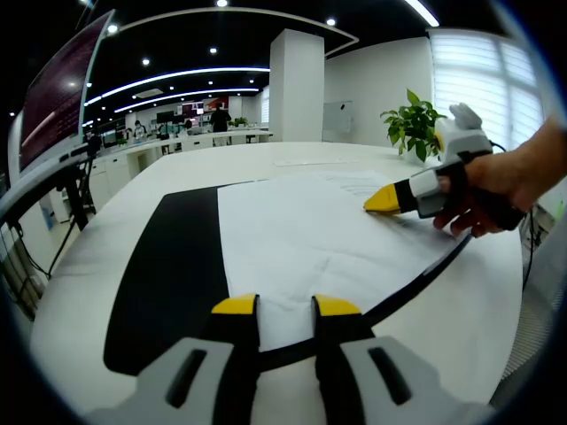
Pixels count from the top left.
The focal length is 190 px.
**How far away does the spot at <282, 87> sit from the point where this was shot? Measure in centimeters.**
236cm.

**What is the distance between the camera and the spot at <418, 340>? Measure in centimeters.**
8cm.

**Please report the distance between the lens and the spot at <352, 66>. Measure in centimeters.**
260cm.

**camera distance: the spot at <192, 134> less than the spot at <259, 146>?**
Nope.

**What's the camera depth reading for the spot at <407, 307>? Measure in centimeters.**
11cm.

